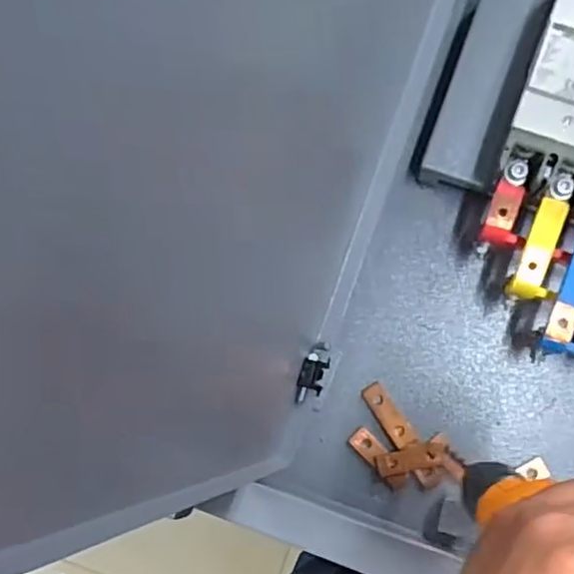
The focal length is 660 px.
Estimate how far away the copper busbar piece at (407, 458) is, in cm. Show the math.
Edges: (375, 466), (447, 452)
True size ≈ 6.3 cm
Size in pixels = √((447 - 375)² + (466 - 452)²) = 73 px
Depth = focal length · true size / size in pixels = 660 · 6.3 / 73 = 57.0 cm
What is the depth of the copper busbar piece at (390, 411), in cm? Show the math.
Edges: (368, 385), (408, 445)
True size ≈ 6.3 cm
Size in pixels = √((408 - 368)² + (445 - 385)²) = 72 px
Depth = focal length · true size / size in pixels = 660 · 6.3 / 72 = 57.8 cm
